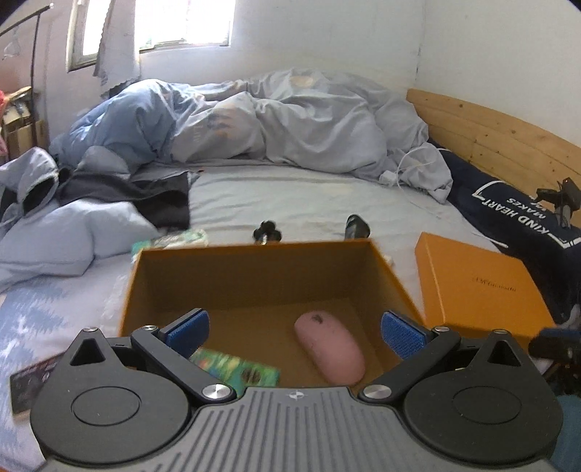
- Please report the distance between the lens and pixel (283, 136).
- 81.2 centimeters
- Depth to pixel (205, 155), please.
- 74.3 centimeters
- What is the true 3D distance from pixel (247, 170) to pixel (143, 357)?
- 73.9 centimeters
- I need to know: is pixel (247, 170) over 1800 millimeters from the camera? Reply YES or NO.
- NO
